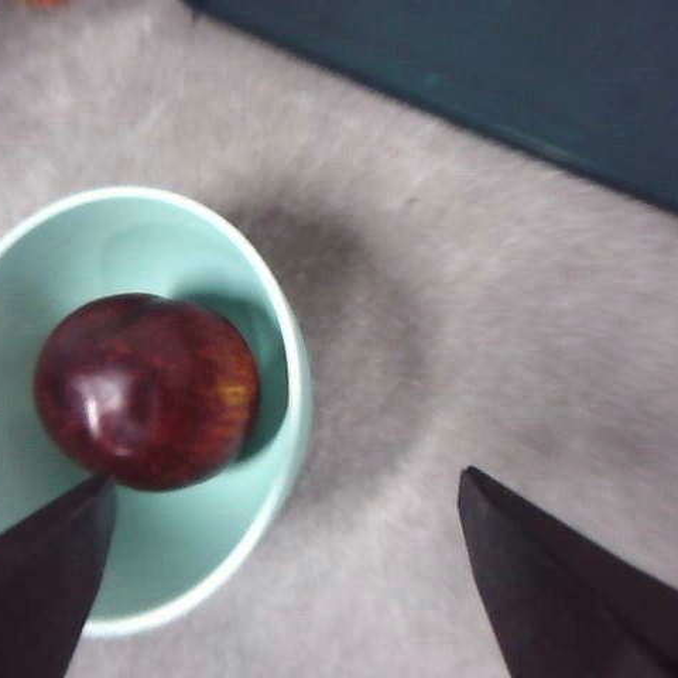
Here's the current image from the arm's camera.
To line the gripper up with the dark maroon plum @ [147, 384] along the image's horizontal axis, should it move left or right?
Left.

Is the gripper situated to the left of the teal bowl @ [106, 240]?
No.

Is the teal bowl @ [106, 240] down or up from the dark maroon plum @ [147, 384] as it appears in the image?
Up.

